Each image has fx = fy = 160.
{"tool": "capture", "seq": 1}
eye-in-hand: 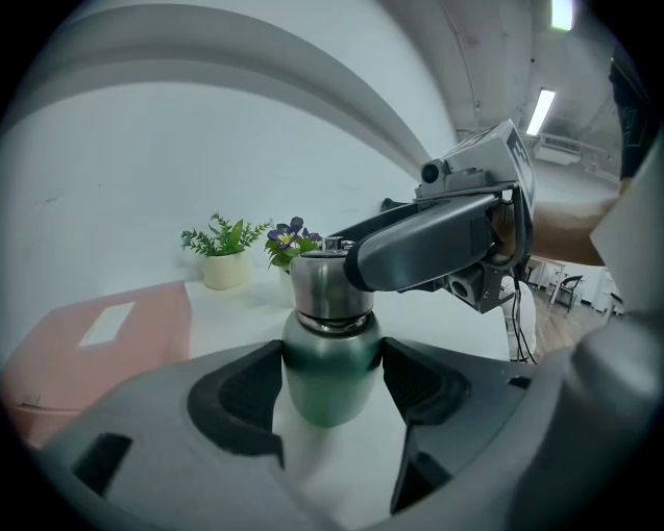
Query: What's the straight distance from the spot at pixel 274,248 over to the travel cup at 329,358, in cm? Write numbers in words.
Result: Twenty centimetres
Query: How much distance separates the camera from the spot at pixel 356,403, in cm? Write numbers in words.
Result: Nine centimetres
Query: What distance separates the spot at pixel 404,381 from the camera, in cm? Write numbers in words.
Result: Six centimetres
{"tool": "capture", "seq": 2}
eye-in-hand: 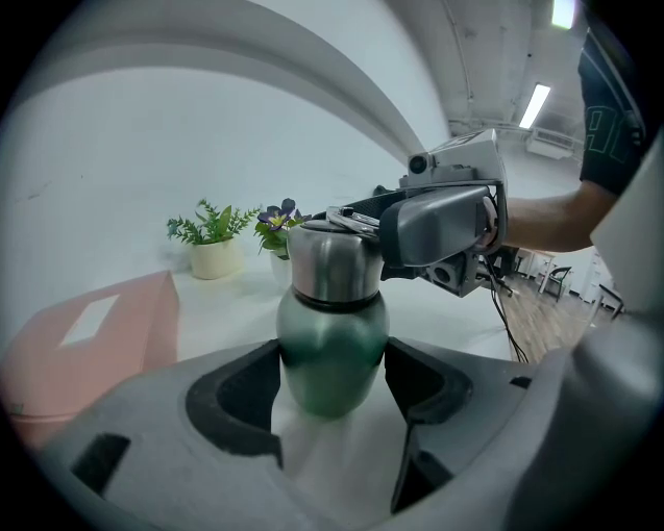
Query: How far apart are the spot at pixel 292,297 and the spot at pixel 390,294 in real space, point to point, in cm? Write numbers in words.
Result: Twenty-five centimetres
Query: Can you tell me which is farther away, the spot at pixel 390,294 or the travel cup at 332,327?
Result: The spot at pixel 390,294
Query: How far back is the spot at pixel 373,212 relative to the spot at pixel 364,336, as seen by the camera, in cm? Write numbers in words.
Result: Eight centimetres
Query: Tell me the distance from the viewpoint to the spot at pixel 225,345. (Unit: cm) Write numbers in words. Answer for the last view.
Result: Sixteen centimetres
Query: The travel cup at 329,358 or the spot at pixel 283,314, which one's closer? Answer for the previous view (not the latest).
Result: The travel cup at 329,358
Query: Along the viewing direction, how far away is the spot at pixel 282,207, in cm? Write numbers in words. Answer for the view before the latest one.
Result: Fifty centimetres
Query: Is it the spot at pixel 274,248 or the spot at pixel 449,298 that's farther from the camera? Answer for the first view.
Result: The spot at pixel 449,298
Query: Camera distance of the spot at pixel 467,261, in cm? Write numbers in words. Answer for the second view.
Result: Eleven centimetres
